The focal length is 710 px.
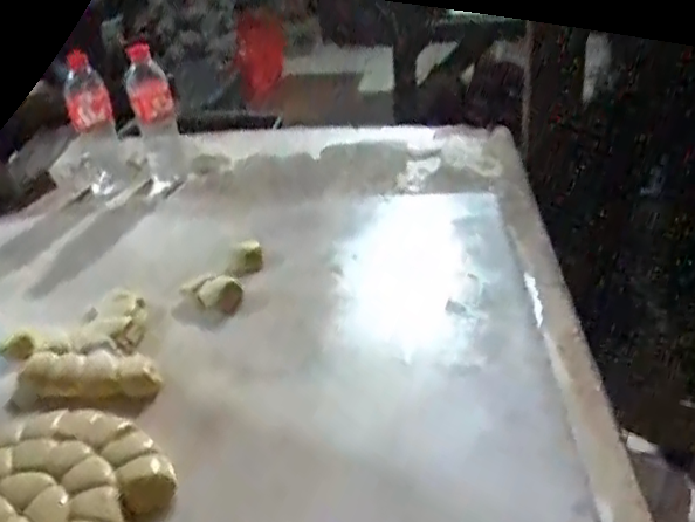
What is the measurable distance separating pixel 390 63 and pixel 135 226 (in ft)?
3.967

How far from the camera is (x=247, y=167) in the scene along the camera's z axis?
118.5 centimetres

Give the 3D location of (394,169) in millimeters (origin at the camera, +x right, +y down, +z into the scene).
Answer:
(78, -152, 1168)

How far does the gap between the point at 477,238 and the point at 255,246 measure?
0.324 m

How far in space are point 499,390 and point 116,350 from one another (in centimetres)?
42.7

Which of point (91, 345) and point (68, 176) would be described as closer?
point (91, 345)

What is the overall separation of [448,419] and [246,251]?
1.211 feet

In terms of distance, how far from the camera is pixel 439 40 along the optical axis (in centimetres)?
179.5

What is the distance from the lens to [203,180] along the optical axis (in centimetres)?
118.2

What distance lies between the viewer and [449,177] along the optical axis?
3.657ft

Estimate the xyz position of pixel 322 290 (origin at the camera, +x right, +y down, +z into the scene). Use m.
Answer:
(-0.031, 0.036, 0.859)

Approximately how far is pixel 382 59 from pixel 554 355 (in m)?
1.536

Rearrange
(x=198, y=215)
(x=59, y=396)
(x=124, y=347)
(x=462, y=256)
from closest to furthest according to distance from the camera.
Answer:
(x=59, y=396)
(x=124, y=347)
(x=462, y=256)
(x=198, y=215)

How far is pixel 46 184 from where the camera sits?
118.6cm

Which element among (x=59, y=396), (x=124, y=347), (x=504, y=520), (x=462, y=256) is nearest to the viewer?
(x=504, y=520)

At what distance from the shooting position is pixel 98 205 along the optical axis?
1.188 metres

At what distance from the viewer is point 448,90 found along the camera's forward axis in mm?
1923

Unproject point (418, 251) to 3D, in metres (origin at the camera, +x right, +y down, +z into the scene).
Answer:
(0.113, -0.016, 1.127)

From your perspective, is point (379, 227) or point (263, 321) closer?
point (263, 321)

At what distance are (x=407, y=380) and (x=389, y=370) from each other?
0.026 metres

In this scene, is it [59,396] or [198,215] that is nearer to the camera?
[59,396]

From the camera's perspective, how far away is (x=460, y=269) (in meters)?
1.092

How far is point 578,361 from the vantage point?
77.6 centimetres
